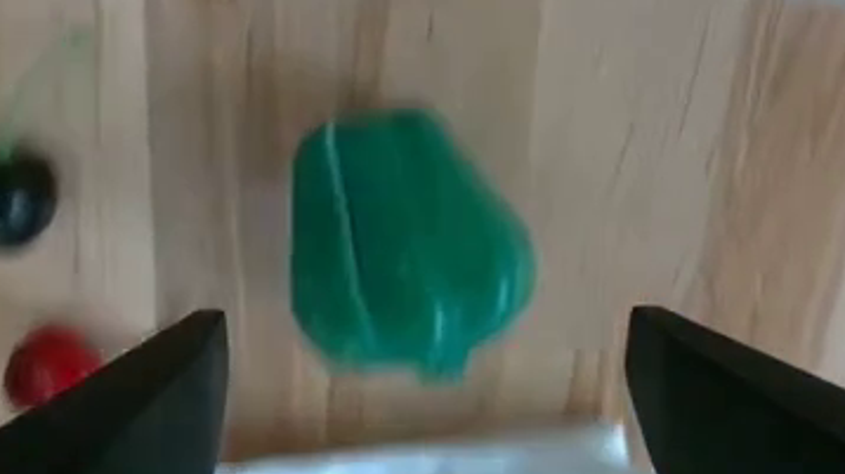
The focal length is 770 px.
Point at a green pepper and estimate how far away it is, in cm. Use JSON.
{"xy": [407, 244], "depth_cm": 14.8}
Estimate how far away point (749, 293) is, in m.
0.184
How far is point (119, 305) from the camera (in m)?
0.194
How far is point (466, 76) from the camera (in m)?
0.173
